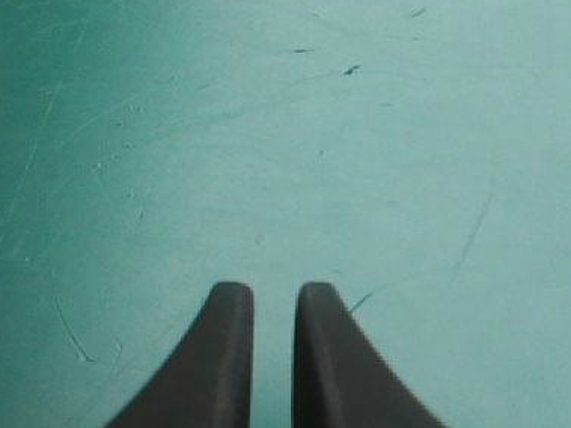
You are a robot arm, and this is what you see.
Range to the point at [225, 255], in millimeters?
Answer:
228 mm
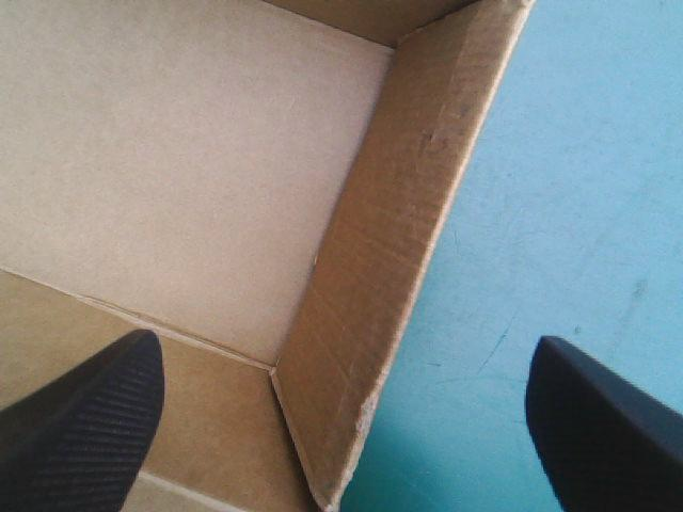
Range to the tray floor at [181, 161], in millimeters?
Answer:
269 mm
